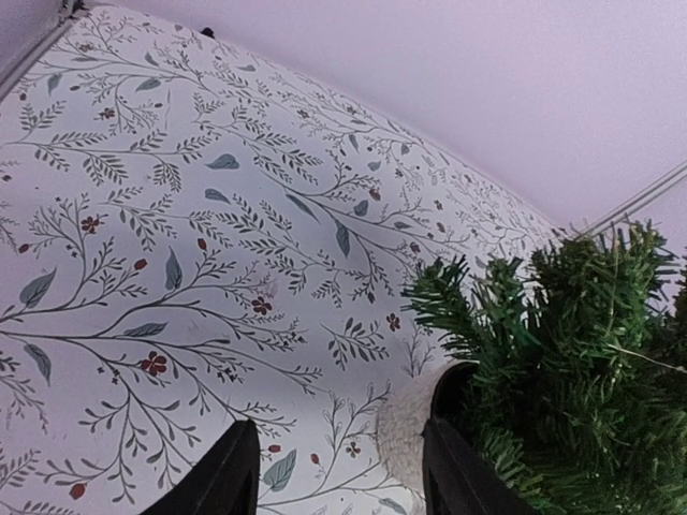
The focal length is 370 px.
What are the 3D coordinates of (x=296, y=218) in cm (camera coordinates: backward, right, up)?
(-32.4, -3.9, 3.1)

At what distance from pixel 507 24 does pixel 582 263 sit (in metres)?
0.445

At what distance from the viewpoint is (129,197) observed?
240 millimetres

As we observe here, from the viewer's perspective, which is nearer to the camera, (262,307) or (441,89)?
(262,307)

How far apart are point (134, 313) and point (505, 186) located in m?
0.705

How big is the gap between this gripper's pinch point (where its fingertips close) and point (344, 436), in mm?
175

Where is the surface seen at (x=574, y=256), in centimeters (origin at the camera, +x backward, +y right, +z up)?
(-13.4, 10.0, -0.2)

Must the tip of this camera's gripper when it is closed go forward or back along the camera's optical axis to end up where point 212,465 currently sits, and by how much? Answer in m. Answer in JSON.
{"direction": "back", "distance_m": 0.026}

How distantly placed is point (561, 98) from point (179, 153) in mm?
588

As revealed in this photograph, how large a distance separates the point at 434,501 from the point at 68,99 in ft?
1.200

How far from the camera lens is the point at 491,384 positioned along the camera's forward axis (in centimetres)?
18.0

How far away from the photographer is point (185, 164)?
282 mm

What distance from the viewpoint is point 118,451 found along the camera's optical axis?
6.38 inches

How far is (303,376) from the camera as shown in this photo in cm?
25.5

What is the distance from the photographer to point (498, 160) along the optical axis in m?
0.635

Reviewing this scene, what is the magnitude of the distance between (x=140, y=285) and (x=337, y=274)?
6.54 inches

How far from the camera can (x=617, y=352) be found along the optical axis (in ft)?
0.396

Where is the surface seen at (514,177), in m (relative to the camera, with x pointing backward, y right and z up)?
(-0.674, 0.352, 0.152)

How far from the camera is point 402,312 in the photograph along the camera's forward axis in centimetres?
34.2

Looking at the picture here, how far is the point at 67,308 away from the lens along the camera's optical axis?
0.181 metres

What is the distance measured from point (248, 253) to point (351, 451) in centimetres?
17.0

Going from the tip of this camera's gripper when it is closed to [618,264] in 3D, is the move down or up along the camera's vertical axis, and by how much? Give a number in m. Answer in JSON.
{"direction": "up", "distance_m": 0.047}

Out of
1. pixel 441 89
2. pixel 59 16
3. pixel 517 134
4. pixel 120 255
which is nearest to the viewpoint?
pixel 120 255

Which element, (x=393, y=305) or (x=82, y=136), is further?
(x=393, y=305)

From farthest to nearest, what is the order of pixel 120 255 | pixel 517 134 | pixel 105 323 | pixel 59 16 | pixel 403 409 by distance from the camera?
pixel 517 134, pixel 59 16, pixel 403 409, pixel 120 255, pixel 105 323

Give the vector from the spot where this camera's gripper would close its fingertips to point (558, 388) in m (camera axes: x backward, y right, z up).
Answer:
(-0.045, 0.099, -0.010)

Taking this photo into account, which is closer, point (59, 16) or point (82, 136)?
point (82, 136)
